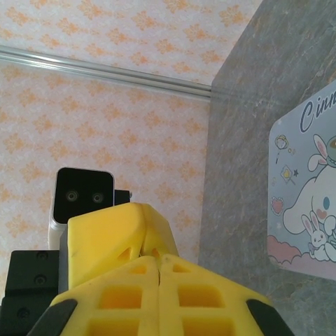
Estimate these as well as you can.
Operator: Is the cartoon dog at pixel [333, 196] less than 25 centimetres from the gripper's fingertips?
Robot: Yes.
